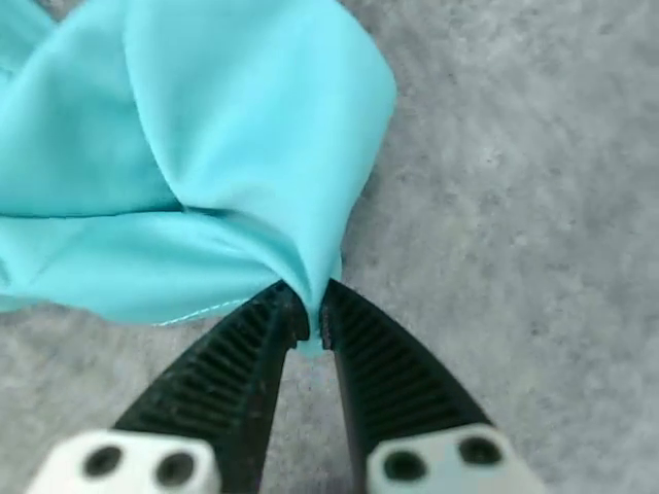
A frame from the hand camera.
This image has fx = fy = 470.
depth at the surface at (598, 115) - 15.9 centimeters
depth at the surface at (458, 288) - 17.7 centimeters
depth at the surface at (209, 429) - 8.2 centimeters
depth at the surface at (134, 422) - 8.3 centimeters
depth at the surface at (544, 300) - 18.3 centimeters
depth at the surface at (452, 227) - 16.8 centimeters
